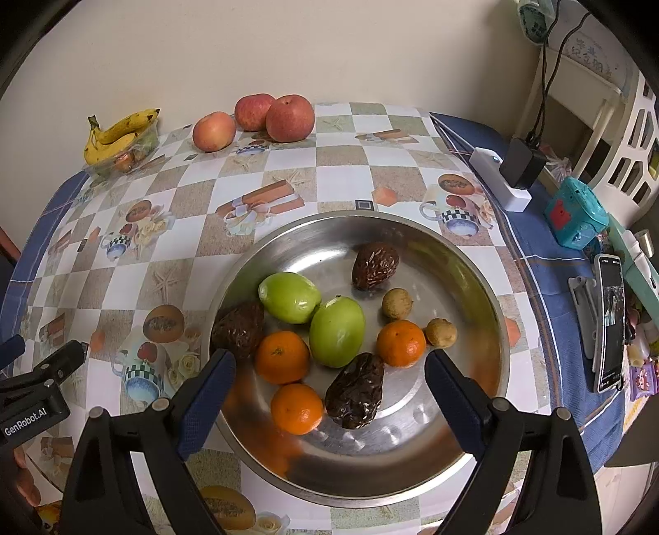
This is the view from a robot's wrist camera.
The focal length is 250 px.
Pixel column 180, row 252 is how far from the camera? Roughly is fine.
25cm.
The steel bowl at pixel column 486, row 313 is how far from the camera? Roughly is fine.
18cm.
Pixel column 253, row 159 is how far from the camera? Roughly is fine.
32cm.
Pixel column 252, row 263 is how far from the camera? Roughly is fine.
20cm.
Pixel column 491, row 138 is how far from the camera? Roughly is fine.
39cm.
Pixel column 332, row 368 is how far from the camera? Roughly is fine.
19cm.
